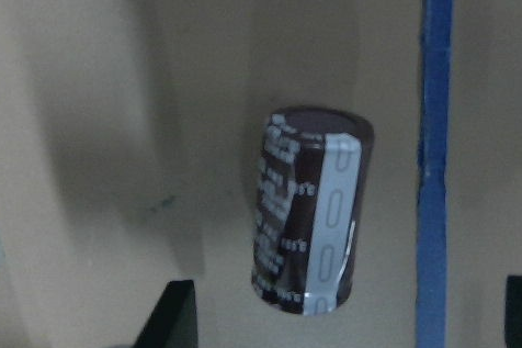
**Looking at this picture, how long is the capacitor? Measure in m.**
0.057 m

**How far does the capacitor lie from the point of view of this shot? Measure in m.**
0.124 m

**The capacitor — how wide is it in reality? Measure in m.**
0.027 m

